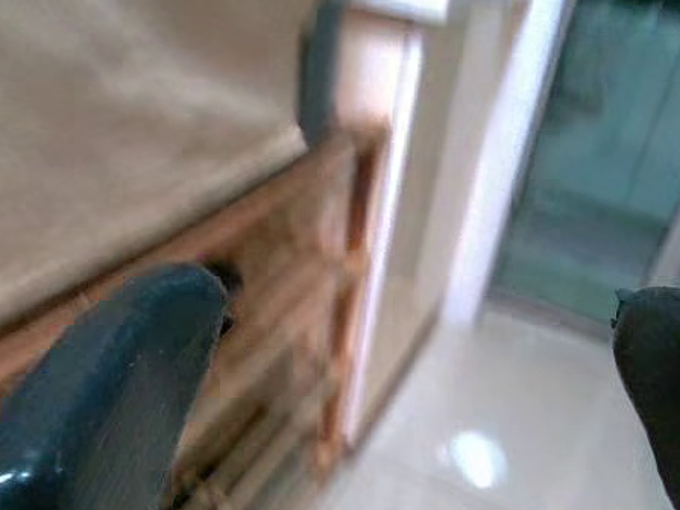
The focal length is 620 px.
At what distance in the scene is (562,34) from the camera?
106.9cm

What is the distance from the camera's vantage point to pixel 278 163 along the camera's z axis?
55.2cm

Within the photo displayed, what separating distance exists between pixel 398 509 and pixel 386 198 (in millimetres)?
507

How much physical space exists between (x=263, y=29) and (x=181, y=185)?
137mm

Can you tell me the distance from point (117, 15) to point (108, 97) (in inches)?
1.78

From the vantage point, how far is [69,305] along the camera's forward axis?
0.378m

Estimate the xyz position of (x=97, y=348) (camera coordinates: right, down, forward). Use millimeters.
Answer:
(-27, 10, 70)

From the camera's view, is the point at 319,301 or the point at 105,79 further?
the point at 319,301

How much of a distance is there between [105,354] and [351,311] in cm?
79.9

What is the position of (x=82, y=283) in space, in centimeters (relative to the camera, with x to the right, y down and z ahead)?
(-16.2, 1.7, 39.4)

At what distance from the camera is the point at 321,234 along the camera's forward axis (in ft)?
2.713

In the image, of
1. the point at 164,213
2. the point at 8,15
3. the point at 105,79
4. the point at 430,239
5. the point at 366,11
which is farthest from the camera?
the point at 430,239

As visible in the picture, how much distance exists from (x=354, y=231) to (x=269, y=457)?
0.320 meters

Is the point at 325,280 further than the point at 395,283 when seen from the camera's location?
No

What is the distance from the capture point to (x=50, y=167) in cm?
33.7

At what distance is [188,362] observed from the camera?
9.3 centimetres

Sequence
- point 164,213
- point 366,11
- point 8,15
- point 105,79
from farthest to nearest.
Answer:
point 366,11 → point 164,213 → point 105,79 → point 8,15

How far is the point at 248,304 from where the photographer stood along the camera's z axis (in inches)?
28.52

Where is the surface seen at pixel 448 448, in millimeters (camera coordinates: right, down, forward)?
(187, 336, 1070)

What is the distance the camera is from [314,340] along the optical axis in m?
0.857

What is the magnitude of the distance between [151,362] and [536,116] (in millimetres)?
1158

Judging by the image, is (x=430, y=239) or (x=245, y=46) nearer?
(x=245, y=46)

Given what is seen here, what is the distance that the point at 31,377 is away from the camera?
68 mm
